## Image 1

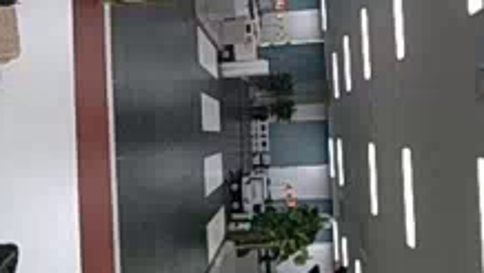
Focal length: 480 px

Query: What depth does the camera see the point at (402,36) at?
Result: 20.6 feet
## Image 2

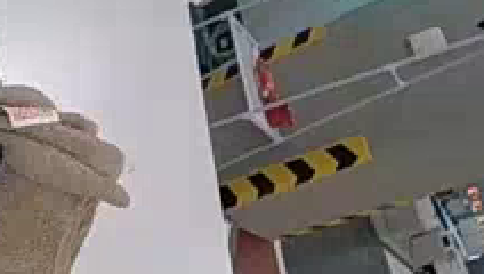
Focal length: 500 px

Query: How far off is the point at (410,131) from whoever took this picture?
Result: 6.8 feet
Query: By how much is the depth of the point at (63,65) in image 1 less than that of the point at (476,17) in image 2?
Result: 4.9 feet
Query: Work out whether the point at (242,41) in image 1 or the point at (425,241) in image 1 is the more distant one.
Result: the point at (242,41) in image 1
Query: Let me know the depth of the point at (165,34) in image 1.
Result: 16.2 feet
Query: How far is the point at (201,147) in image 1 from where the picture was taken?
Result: 21.9 feet
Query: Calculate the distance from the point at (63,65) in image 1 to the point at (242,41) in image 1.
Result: 28.6 feet
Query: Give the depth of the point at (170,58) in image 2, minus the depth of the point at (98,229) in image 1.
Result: -8.1 feet
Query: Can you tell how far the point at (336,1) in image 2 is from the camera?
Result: 8.0 feet
